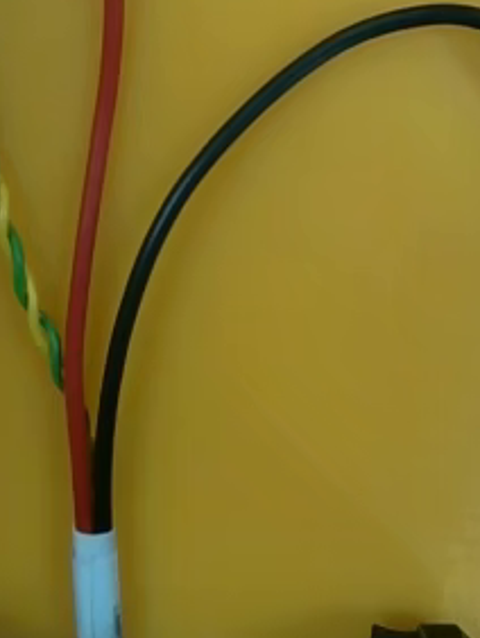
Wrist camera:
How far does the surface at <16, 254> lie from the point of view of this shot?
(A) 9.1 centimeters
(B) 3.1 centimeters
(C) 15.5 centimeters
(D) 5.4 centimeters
A
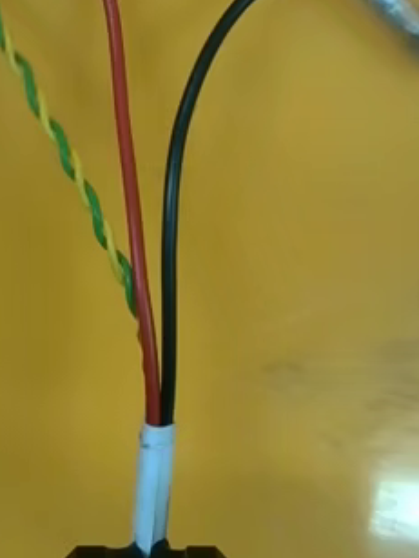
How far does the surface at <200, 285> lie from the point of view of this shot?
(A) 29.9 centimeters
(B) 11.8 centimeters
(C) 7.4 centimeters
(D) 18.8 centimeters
B
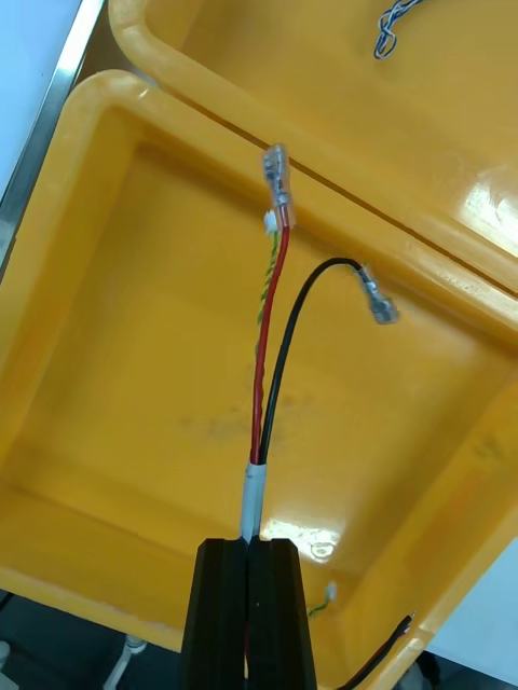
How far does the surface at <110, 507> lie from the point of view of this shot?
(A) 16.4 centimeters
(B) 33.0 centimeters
B
